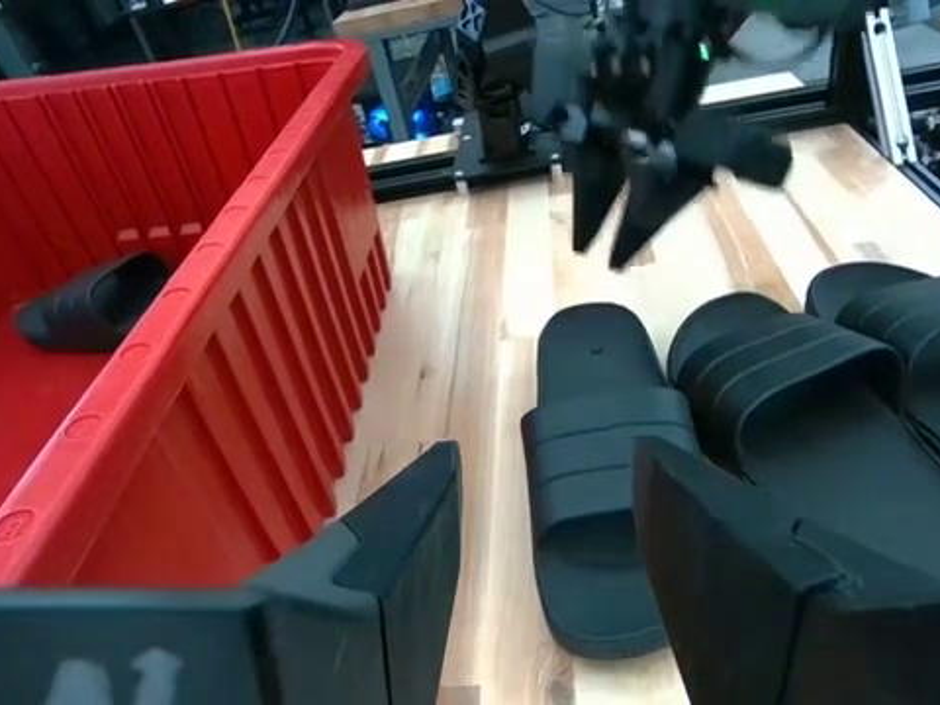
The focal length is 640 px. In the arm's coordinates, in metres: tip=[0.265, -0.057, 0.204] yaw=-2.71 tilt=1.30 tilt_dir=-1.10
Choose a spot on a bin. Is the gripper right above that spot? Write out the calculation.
Bin: at (134, 467)
Going straight down, the gripper lands: below the picture
Gap right in the picture ~ -0.118 m
Gap up in the picture ~ 0.049 m
Picture right, in the arm's axes = (cos(yaw), sin(yaw)) = (cos(-2.71), sin(-2.71)) = (-0.908, -0.418)
Picture up, in the arm's axes = (-sin(yaw), cos(yaw)) = (0.418, -0.908)
Move = gap right * picture right + gap up * picture up = -0.118 * (-0.908, -0.418) + 0.049 * (0.418, -0.908) = (0.128, 0.005) m
Goal = tip + move = (0.265, -0.057) + (0.128, 0.005) = (0.393, -0.052) m
Distance to move = sqrt(0.128**2 + 0.005**2) = 0.128 m
Lined up (within 0.02 m)? 0.128 >= 0.02, so no
